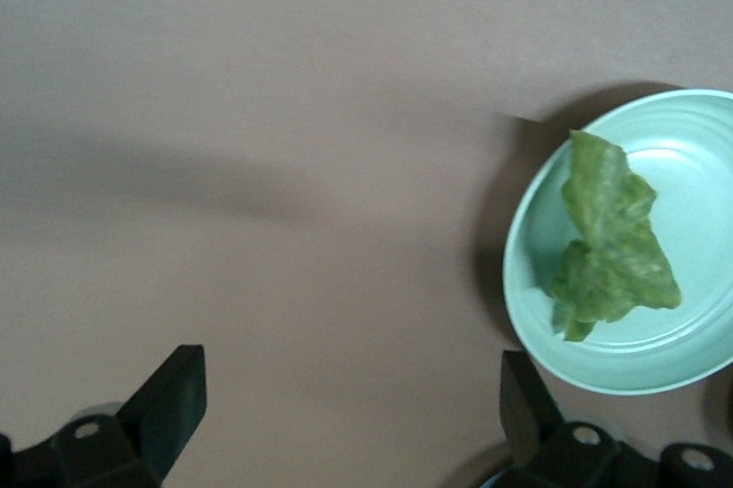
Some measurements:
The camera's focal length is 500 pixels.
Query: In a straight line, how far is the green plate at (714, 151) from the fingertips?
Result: around 26.2 centimetres
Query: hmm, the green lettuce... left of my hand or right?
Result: right
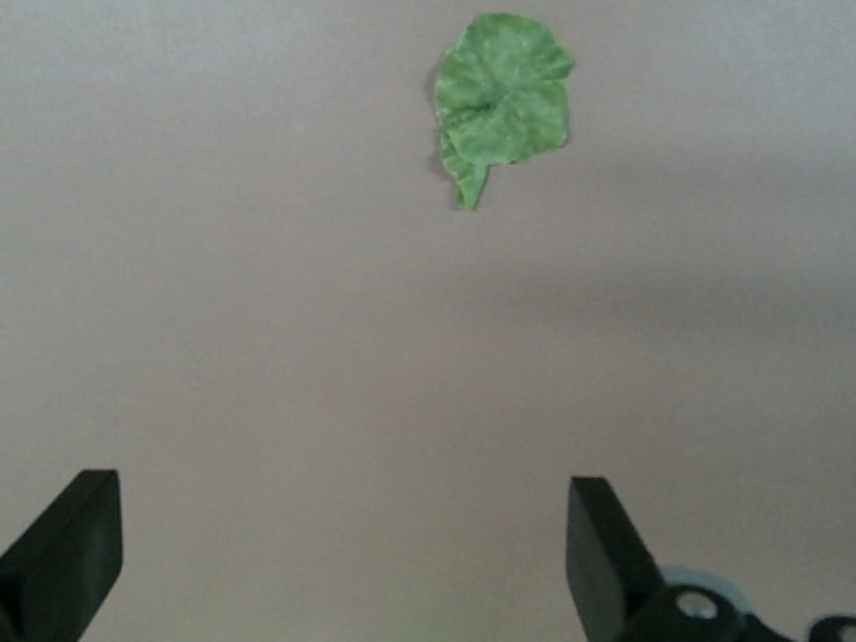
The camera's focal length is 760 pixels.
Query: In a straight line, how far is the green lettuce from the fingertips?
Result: around 44.3 centimetres
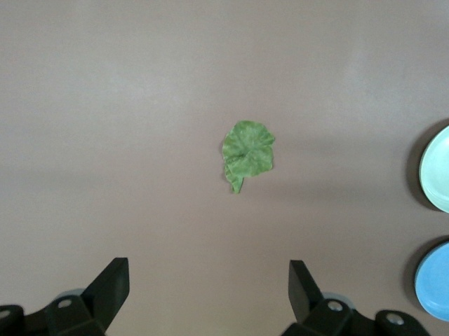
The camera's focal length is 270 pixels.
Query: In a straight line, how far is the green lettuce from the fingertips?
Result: around 39.5 centimetres
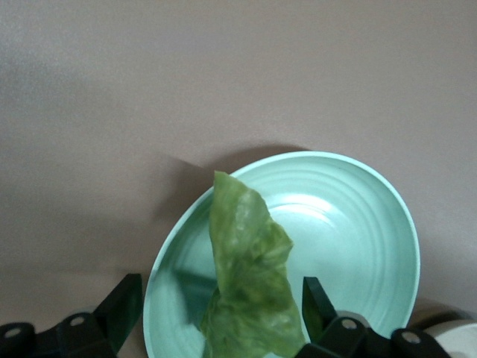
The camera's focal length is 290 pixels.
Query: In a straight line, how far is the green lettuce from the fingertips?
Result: around 2.4 centimetres
